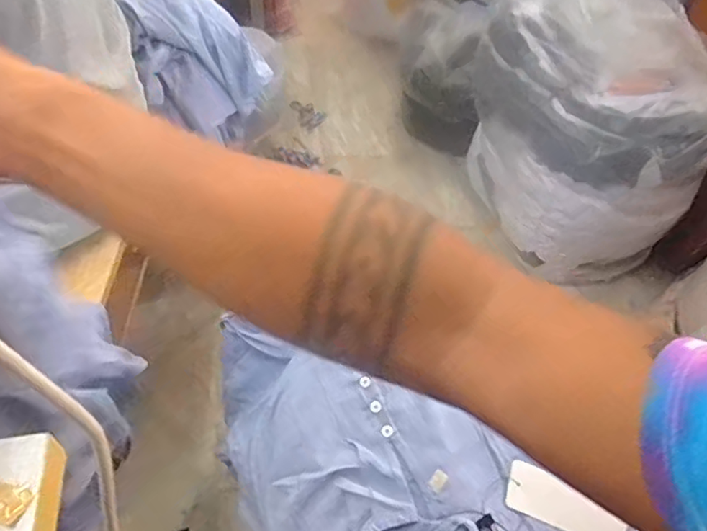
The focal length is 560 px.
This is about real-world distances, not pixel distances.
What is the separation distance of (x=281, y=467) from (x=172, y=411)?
0.61 meters

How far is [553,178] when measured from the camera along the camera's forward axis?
1245mm

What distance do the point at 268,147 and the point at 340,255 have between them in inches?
55.63

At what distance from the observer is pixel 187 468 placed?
106.9cm

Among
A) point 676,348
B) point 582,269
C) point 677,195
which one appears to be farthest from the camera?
point 582,269

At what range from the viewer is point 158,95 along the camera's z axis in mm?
924

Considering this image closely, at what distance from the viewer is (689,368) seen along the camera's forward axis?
8.01 inches

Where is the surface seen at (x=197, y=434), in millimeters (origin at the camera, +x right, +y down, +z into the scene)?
(-295, 317, 1095)

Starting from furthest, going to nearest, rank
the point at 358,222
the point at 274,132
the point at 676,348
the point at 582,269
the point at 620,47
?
the point at 274,132 → the point at 582,269 → the point at 620,47 → the point at 358,222 → the point at 676,348

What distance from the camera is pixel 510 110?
4.149ft

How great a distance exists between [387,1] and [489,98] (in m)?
0.88

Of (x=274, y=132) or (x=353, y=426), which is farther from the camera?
(x=274, y=132)

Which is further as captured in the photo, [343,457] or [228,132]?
[228,132]

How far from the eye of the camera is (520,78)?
121.8 centimetres

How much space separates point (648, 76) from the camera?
106.9 cm

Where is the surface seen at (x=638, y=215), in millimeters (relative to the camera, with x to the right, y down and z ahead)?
(651, -116, 1243)

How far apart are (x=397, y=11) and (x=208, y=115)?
1.31 m

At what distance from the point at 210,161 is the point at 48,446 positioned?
0.754 feet

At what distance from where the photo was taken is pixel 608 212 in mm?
1236

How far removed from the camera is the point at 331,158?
151.4cm

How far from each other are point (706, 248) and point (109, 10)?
1.33m

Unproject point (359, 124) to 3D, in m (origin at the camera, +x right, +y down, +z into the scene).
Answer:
(0.020, -0.450, 1.747)

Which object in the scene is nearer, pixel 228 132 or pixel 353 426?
pixel 353 426
